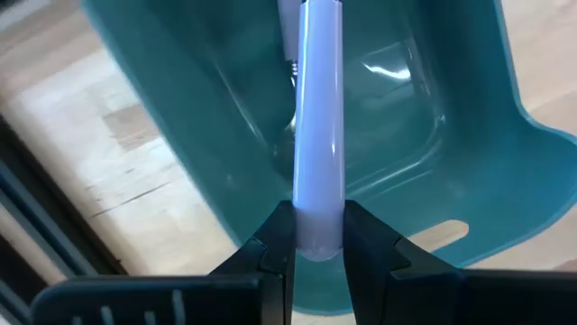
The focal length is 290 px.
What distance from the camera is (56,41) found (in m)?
0.160

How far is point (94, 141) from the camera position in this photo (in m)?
0.178

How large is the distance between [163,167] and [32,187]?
79mm

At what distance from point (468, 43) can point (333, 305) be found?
0.141m

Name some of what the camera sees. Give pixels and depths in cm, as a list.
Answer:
- purple handle [320, 212]: 9.0 cm

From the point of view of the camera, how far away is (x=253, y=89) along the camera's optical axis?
6.73 inches

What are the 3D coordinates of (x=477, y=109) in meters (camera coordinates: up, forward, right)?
(0.030, 0.157, 0.102)

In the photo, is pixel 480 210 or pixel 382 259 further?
pixel 480 210

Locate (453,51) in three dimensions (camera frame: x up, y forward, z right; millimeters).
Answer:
(61, 156, 88)

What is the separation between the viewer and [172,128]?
4.08 inches

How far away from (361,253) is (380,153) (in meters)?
0.120

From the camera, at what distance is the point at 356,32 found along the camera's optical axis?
6.57 inches

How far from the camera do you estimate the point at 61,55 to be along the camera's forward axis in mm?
162

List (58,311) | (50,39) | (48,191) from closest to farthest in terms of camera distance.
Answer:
(58,311) < (50,39) < (48,191)

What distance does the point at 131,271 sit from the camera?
0.209 metres

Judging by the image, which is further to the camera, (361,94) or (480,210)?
(361,94)

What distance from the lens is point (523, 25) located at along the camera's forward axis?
173 millimetres

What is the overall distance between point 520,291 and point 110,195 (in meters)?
0.213
